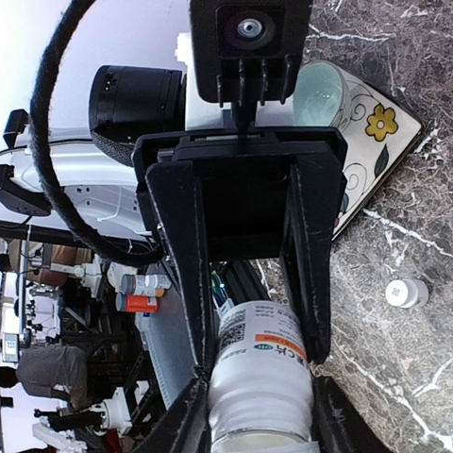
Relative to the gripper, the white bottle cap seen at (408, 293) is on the right.
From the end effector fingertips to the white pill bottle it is 0.7 inches.
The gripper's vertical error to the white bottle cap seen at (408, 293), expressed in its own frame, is 3.5 inches down.
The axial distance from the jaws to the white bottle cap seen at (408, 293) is 6.4 inches.
